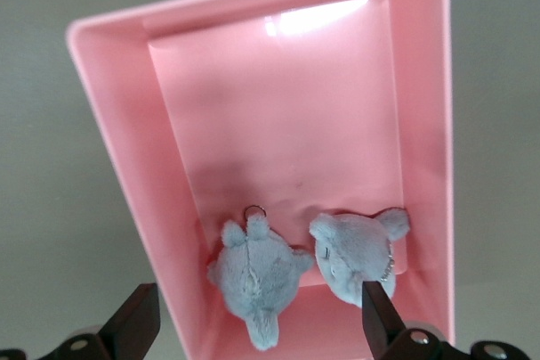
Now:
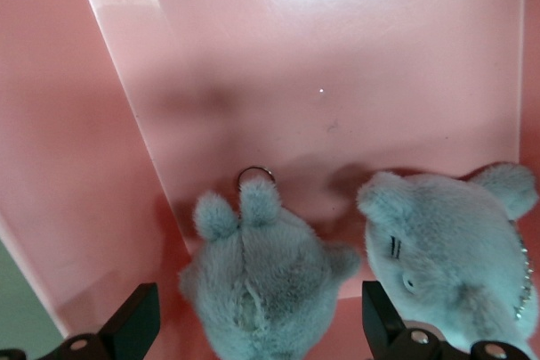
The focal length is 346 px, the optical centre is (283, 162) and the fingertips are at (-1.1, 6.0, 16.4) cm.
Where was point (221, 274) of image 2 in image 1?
[236, 265]
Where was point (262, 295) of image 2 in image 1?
[258, 276]
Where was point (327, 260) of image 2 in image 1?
[294, 260]
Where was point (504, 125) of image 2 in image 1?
[394, 188]
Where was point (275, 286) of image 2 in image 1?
[265, 272]
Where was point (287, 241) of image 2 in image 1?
[272, 248]
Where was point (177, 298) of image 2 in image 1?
[205, 281]
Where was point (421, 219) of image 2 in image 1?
[339, 239]
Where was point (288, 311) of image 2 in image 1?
[271, 285]
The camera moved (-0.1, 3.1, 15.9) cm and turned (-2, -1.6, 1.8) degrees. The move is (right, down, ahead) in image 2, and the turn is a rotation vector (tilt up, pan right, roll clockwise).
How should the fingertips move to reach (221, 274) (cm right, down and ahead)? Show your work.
In image 1: (236, 265)
Lens distortion: small
Corrected for the turn = (236, 265) rotated by (2, 1.6, -1.8) degrees = (249, 253)
Parallax in x = 249 - 221 = 28 px
Pixels from centre = 249 - 283 = -34 px
Depth = (focal length × move right - pixels from centre × move ahead) / parallax = (346 × (-0.1) - (-34) × 15.9) / 28 = (-34.6 - (-540.6)) / 28 = 506 / 28 = 18.1 cm
Right of the camera = (x - centre x) × depth / focal length = (221 - 283) × 18.1 / 346 = -3.2 cm
Down from the camera = (y - centre y) × depth / focal length = (274 - 162) × 18.1 / 346 = 5.9 cm
From the fingertips = (right, down, depth) - fingertips = (-3.2, 5.9, 18.1) - (-1.1, 6.0, 16.4) = (-2.1, -0.1, 1.7) cm
Would the fingertips close on that exact spot? no
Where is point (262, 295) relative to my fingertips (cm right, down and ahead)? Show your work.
In image 1: (258, 276)
Lens distortion: small
Corrected for the turn = (258, 276) rotated by (2, 1.6, -1.8) degrees = (271, 263)
Parallax in y = 263 - 295 = -32 px
Pixels from centre = 263 - 162 = 101 px
Depth = (focal length × move down - pixels from centre × move ahead) / parallax = (346 × 3.1 - 101 × 15.9) / (-32) = (1072.6 - 1605.9) / (-32) = -533.3 / (-32) = 16.7 cm
Right of the camera = (x - centre x) × depth / focal length = (262 - 283) × 16.7 / 346 = -1.0 cm
Down from the camera = (y - centre y) × depth / focal length = (295 - 162) × 16.7 / 346 = 6.4 cm
From the fingertips = (right, down, depth) - fingertips = (-1.0, 6.4, 16.7) - (-1.1, 6.0, 16.4) = (0.1, 0.4, 0.3) cm
Would the fingertips close on that exact spot? yes
